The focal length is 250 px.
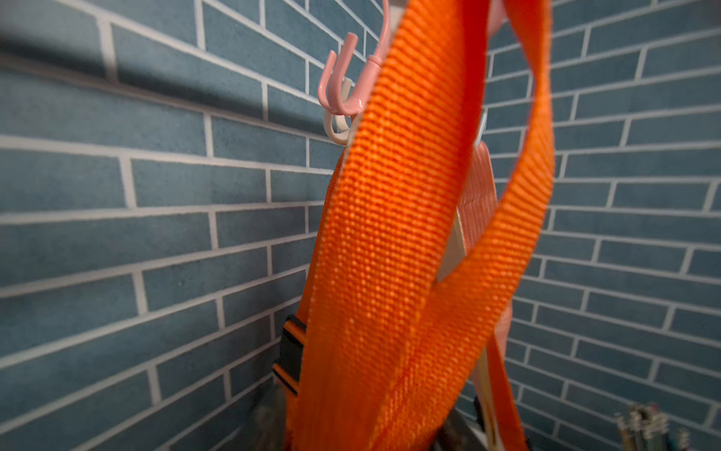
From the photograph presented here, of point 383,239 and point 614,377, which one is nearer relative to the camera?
point 383,239

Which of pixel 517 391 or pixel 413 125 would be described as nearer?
pixel 413 125

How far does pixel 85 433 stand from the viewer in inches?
7.55

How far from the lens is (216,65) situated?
0.230 m

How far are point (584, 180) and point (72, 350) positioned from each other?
2.119 feet

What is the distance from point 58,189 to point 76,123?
1.66 inches

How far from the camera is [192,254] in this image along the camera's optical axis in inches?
9.23

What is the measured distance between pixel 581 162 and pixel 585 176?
0.023 meters

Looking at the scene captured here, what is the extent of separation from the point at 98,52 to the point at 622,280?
67.0 centimetres

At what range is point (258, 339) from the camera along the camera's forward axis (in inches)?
12.29

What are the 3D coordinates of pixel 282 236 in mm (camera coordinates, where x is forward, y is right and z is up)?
(319, -89, 5)

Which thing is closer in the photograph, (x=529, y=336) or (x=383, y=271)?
(x=383, y=271)

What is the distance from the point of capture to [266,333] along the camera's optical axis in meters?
0.319

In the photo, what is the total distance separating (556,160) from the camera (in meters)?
0.430

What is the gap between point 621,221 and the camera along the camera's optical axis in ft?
1.295

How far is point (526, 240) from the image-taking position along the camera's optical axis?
0.063 m

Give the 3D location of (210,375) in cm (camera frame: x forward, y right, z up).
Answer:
(26.6, -14.9, -13.2)
